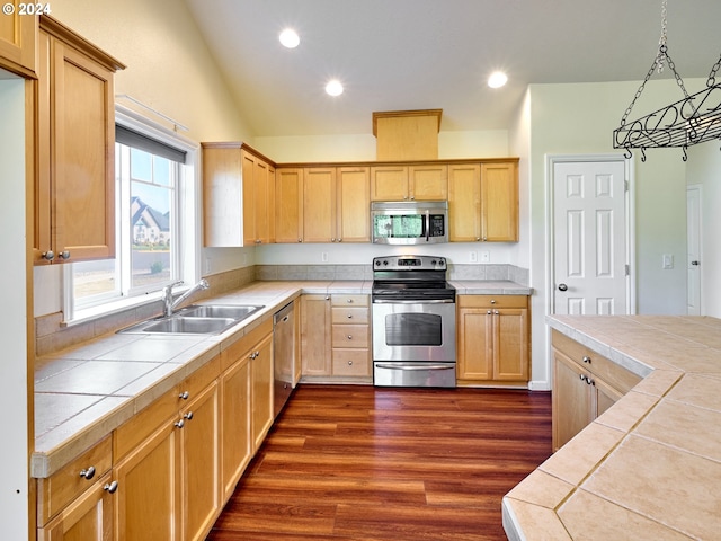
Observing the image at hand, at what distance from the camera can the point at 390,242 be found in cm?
396

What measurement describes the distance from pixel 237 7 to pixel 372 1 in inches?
40.9

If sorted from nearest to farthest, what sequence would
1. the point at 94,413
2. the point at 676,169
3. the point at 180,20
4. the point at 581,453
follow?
the point at 581,453, the point at 94,413, the point at 180,20, the point at 676,169

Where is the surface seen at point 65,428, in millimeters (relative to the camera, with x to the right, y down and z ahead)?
(-742, 399, 958)

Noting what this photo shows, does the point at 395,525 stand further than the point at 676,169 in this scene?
No

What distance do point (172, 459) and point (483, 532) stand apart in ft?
4.67

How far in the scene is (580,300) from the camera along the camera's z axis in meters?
3.51

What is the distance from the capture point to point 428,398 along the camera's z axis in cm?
337

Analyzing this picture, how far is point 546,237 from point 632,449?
299cm

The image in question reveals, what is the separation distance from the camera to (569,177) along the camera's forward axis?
11.4 ft

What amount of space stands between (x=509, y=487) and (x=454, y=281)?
7.72ft

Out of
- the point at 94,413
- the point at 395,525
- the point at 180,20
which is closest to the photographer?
the point at 94,413

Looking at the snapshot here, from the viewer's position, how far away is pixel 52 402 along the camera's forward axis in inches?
43.7

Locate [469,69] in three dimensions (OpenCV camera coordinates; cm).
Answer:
(97, -180, 341)

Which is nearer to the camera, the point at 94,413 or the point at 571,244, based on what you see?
the point at 94,413

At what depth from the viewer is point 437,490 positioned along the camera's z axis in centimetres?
208

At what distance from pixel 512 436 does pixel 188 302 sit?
8.25ft

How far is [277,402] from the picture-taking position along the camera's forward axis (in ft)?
9.33

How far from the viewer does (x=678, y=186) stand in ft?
11.1

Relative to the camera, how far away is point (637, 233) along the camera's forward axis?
344 centimetres

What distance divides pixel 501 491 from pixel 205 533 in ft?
4.89

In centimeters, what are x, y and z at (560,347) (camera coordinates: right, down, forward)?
(116, 45, 221)

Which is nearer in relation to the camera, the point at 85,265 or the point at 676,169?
the point at 85,265
